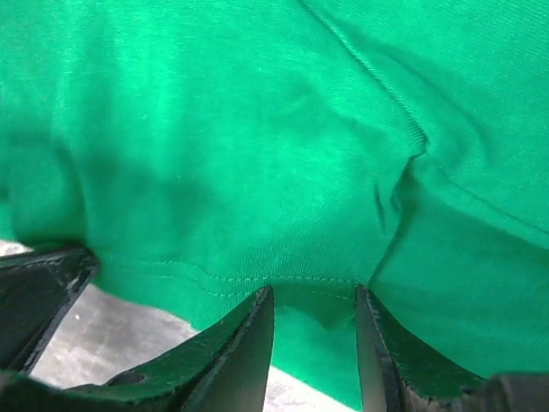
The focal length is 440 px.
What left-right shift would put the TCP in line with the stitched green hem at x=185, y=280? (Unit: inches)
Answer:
Roughly 2.1 inches left.
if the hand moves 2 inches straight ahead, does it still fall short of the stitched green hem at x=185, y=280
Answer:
no
